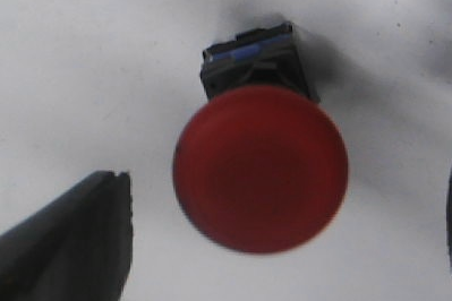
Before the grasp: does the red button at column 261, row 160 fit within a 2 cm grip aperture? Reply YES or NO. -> NO
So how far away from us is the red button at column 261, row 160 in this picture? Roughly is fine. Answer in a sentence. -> From the viewpoint of this photo, the red button at column 261, row 160 is 12 cm away.
